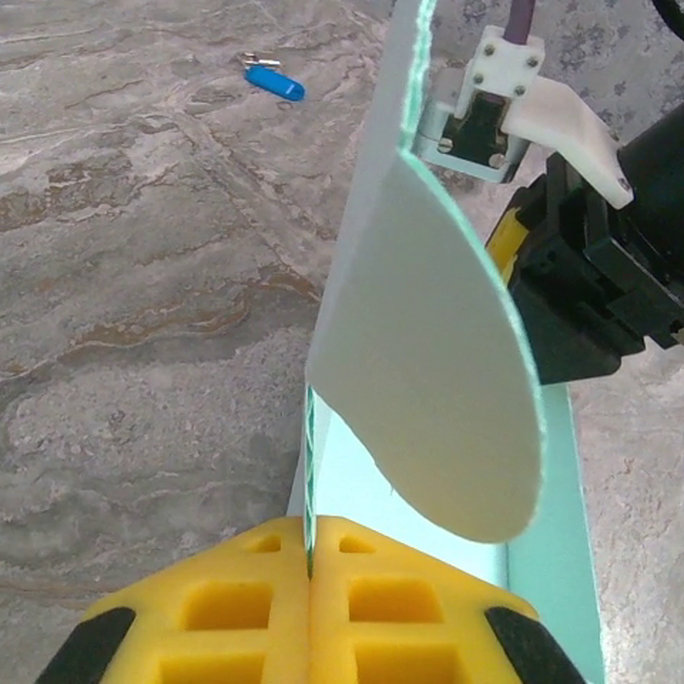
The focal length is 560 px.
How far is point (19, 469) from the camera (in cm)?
21.2
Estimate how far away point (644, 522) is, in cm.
27.2
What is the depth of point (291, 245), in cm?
32.6
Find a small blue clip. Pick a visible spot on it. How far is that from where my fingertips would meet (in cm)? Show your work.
Where the fingertips would meet: pixel (307, 553), depth ≈ 9.3 cm
Small blue clip: pixel (268, 79), depth ≈ 42.4 cm
Ahead = object depth − fingertip depth = 42.4 − 9.3 = 33.1 cm
Right of the fingertips ≈ -2.5 cm
Down from the fingertips ≈ -23.6 cm
Straight-line distance = √(ahead² + right² + down²) = √(33.1² + (-2.5)² + (-23.6)²) = 40.7 cm
